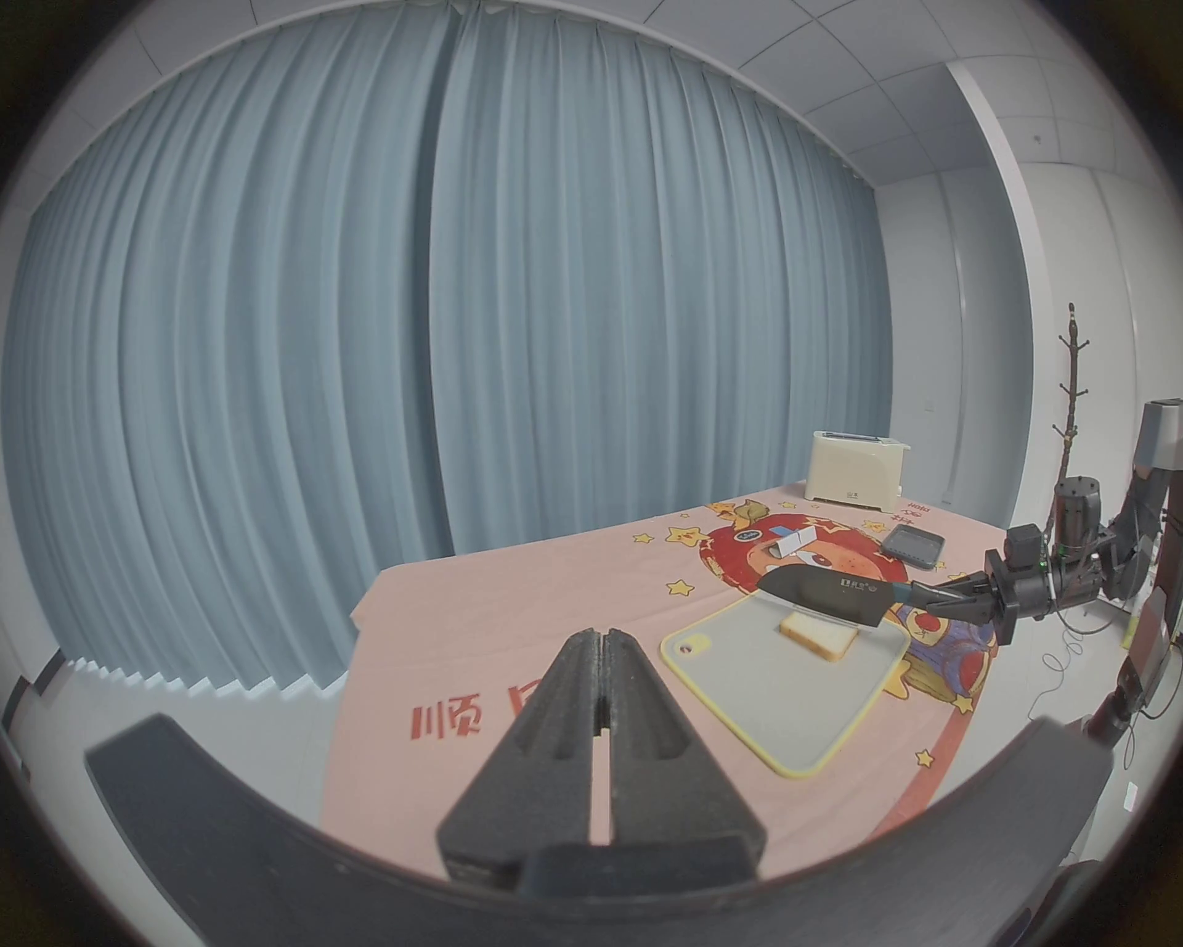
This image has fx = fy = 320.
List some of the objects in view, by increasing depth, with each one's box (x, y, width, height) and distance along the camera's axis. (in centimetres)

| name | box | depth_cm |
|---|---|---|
| cutting board | [661, 591, 249, 187] | 21.4 |
| bread slice | [779, 611, 79, 51] | 27.0 |
| white toaster | [805, 432, 104, 81] | 59.4 |

